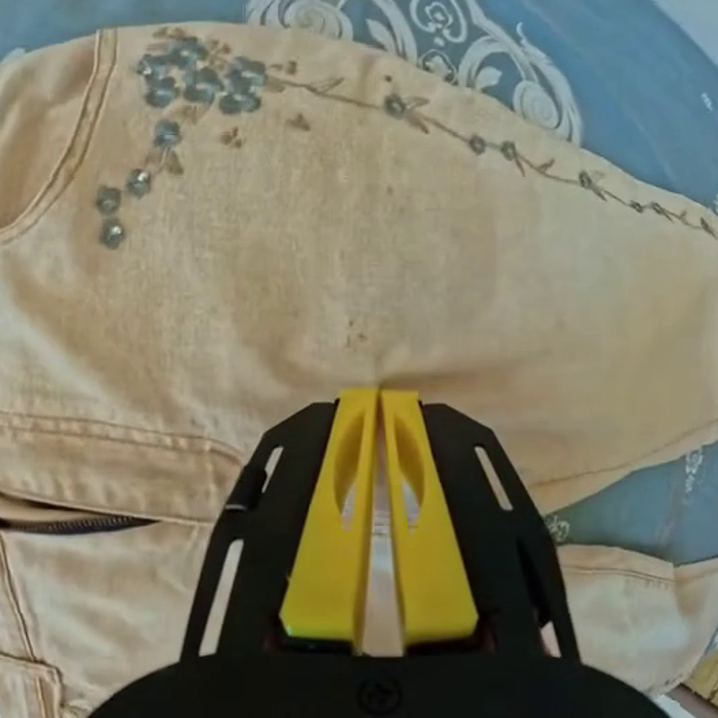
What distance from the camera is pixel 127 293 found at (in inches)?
5.26

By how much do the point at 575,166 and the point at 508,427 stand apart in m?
0.179

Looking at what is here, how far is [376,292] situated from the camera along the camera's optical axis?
0.548 feet

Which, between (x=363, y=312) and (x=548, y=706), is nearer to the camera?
(x=548, y=706)

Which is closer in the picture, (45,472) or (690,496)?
(45,472)

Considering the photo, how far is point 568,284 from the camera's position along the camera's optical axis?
0.210 m

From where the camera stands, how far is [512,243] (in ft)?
0.643

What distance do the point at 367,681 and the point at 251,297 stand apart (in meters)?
0.135

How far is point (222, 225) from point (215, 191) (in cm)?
1.5

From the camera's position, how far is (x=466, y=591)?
6.1cm

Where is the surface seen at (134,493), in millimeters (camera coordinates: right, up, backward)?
(-87, -49, -127)

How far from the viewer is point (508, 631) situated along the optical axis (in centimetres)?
5.3

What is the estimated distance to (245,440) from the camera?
14.5cm

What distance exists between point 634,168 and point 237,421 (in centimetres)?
32.6

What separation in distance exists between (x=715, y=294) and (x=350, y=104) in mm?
373

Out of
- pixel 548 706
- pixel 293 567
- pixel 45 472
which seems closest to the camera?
pixel 548 706

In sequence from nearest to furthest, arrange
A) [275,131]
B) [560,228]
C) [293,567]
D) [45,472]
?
[293,567] → [45,472] → [275,131] → [560,228]

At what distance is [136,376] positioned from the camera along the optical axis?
0.133 meters

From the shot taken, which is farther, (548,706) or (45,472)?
(45,472)

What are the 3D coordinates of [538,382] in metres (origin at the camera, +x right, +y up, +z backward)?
(0.099, -0.011, -0.197)

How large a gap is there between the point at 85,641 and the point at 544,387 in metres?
0.267

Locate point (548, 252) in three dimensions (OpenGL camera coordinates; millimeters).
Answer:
(110, 65, -205)

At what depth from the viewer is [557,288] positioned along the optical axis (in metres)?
0.208
